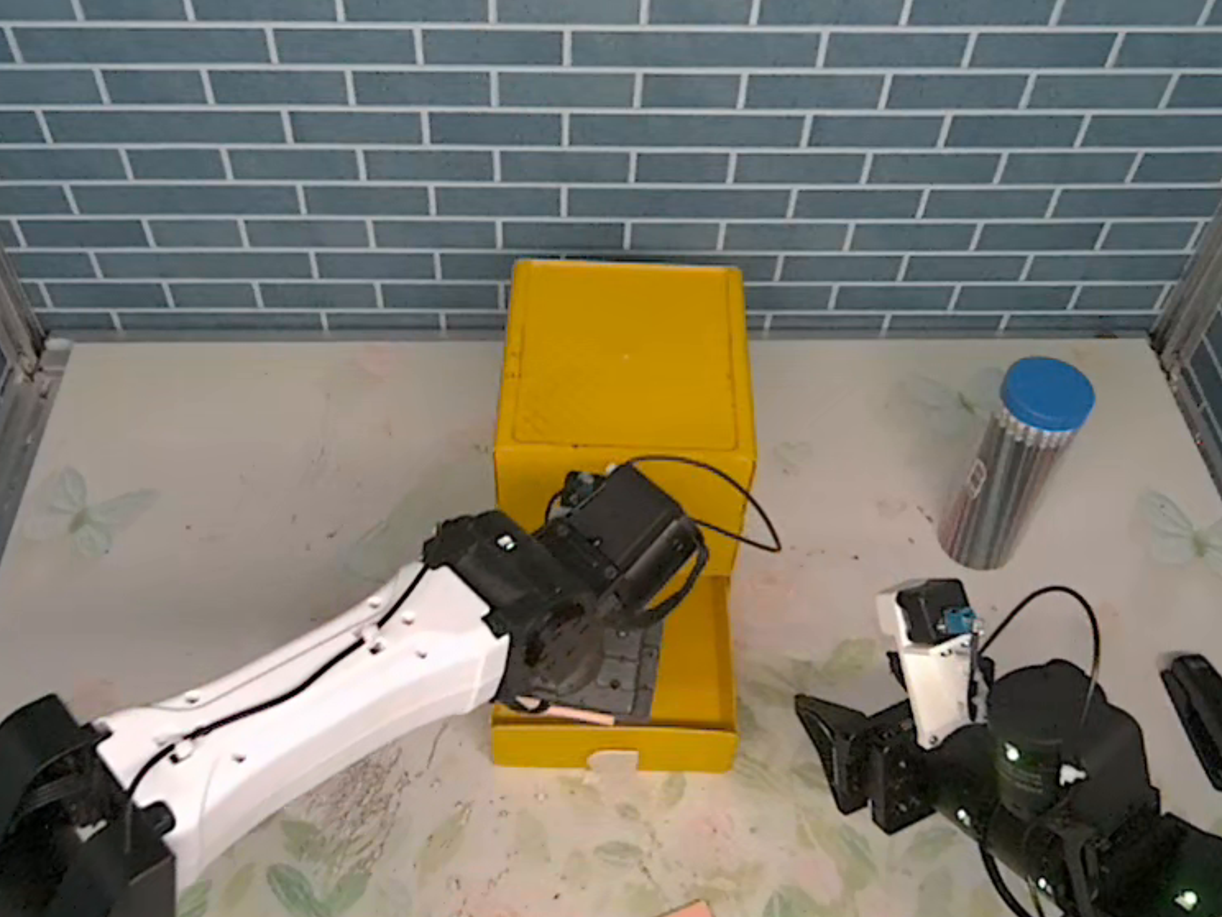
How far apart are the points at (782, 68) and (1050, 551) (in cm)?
48.6
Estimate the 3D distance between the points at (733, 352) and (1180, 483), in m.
0.51
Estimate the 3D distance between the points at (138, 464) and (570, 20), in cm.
56.1
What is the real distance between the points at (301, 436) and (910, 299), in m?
0.63
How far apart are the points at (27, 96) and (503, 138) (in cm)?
41.4
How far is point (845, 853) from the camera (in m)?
0.90
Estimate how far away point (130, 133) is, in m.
1.09
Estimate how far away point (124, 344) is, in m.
1.26
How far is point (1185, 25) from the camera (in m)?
1.01
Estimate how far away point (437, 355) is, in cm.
125.3
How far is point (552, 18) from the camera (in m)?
1.00
